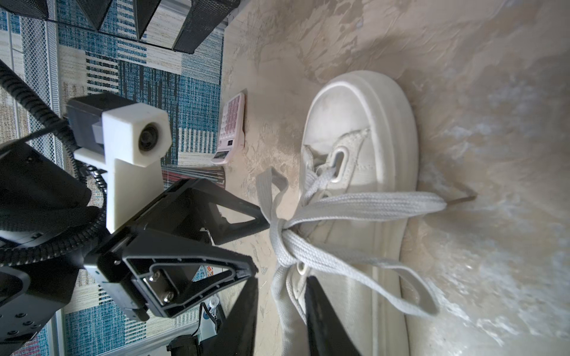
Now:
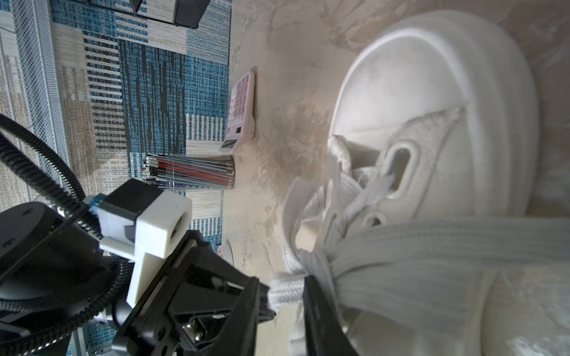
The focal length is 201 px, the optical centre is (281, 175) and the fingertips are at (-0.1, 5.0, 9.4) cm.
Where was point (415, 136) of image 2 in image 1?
[346, 144]
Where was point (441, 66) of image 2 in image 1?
[358, 104]
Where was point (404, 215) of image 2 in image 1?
[340, 191]
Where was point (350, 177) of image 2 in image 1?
[312, 171]
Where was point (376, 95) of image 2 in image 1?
[326, 119]
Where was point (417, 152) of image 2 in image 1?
[347, 153]
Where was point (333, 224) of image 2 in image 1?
[300, 202]
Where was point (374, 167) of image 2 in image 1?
[325, 163]
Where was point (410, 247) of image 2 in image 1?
[338, 210]
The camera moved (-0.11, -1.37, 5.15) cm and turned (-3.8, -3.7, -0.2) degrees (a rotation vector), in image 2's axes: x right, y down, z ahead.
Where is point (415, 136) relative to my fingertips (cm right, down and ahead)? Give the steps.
Same point in image 1: (346, 144)
Lens distortion: small
Without the rotation = (346, 144) rotated by (3.8, 3.7, 0.2) degrees = (362, 130)
Disparity in x = 362 − 415 = -53 px
Pixels from centre = 362 − 281 = 81 px
Depth = (focal length × move right − pixels from centre × move ahead) / disparity = (201 × (-0.11) − 81 × 5.15) / (-53) = (-22.11 − 417.15) / (-53) = -439.26 / (-53) = 8.3 cm
Right of the camera = (x − centre x) × depth / focal length = (415 − 281) × 8.3 / 201 = 5.5 cm
Down from the camera = (y − centre y) × depth / focal length = (136 − 175) × 8.3 / 201 = -1.6 cm
Offset = (right, down, depth) − fingertips = (5.5, -1.6, 8.3) − (-0.1, 5.0, 9.4) = (5.6, -6.6, -1.1) cm
Between the fingers? no
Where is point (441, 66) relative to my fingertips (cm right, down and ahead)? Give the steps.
Same point in image 1: (358, 104)
Lens distortion: small
Without the rotation = (358, 104) rotated by (3.8, 3.7, 0.2) degrees = (376, 87)
Disparity in x = 376 − 441 = -65 px
Pixels from centre = 376 − 281 = 95 px
Depth = (focal length × move right − pixels from centre × move ahead) / disparity = (201 × (-0.11) − 95 × 5.15) / (-65) = (-22.11 − 489.25) / (-65) = -511.36 / (-65) = 7.9 cm
Right of the camera ≈ 6.3 cm
Down from the camera ≈ -4.0 cm
Offset = (right, down, depth) − fingertips = (6.3, -4.0, 7.9) − (-0.1, 5.0, 9.4) = (6.4, -9.0, -1.5) cm
Between the fingers? no
